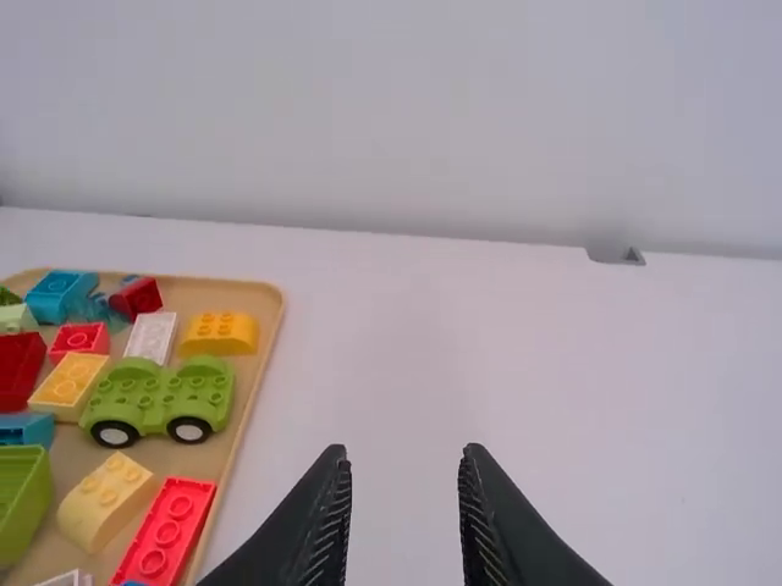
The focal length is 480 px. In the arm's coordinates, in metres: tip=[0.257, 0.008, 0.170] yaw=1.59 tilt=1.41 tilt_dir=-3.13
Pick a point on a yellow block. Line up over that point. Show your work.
Yellow block: at (220, 332)
Where the gripper would land: below the picture
Gap right in the picture ≈ -0.139 m
Gap up in the picture ≈ 0.244 m
Picture right, in the arm's axes = (cos(yaw), sin(yaw)) = (cos(1.59), sin(1.59)) = (-0.019, 1.000)
Picture up, in the arm's axes = (-sin(yaw), cos(yaw)) = (-1.000, -0.019)
Move = gap right × picture right + gap up × picture up = -0.139 × (-0.019, 1.000) + 0.244 × (-1.000, -0.019) = (-0.241, -0.144) m
Target = tip + move = (0.257, 0.008) + (-0.241, -0.144) = (0.016, -0.136) m
Distance to move = √((-0.241)² + (-0.144)²) = 0.281 m
Lined up before the move (within 0.02 m)? 0.281 ≥ 0.02, so no
